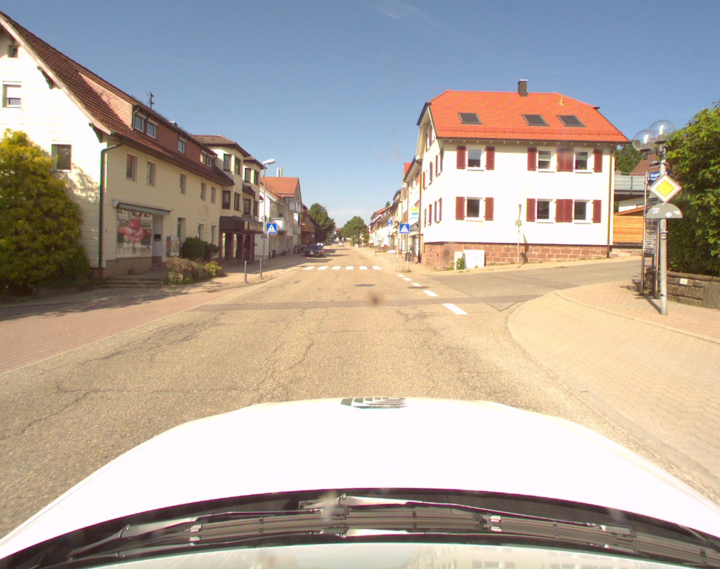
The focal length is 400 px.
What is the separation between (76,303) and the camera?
13378 mm

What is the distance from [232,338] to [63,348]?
8.25 ft

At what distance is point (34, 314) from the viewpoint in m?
10.7

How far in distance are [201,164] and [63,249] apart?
1241 centimetres

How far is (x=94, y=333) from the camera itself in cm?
739

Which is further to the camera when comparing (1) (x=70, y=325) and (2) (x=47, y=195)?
(2) (x=47, y=195)

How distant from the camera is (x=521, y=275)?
1693cm

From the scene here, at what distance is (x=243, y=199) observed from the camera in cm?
3416

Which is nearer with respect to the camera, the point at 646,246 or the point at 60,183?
the point at 646,246

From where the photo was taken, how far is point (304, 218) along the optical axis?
76305 millimetres

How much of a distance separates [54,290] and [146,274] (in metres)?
3.44

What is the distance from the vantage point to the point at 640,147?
26.4ft

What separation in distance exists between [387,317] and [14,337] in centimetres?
680

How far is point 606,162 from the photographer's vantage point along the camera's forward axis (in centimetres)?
2151

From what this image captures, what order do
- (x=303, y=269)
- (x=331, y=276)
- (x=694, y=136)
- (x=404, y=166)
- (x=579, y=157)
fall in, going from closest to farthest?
(x=694, y=136) → (x=331, y=276) → (x=579, y=157) → (x=303, y=269) → (x=404, y=166)

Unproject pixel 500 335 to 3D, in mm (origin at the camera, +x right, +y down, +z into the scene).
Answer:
(2319, 813, 6583)

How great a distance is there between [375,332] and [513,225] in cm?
1768

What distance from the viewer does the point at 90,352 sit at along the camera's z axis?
19.6 feet

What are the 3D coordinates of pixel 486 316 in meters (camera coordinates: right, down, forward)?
(2.66, 0.64, 8.31)

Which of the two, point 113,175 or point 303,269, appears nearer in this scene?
point 113,175

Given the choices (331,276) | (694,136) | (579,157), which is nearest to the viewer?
(694,136)

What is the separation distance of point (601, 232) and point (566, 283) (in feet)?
36.6

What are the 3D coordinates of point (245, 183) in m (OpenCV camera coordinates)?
(-10.00, -8.77, 34.20)
